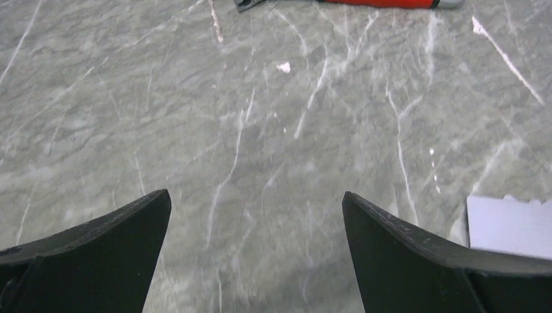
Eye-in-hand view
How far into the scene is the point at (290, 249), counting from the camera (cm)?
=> 20 centimeters
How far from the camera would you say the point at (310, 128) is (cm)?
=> 24 centimeters
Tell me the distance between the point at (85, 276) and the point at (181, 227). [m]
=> 0.13 meters
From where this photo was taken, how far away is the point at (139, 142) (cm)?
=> 24 centimeters
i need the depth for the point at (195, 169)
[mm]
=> 229 millimeters
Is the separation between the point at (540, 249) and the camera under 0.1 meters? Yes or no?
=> no
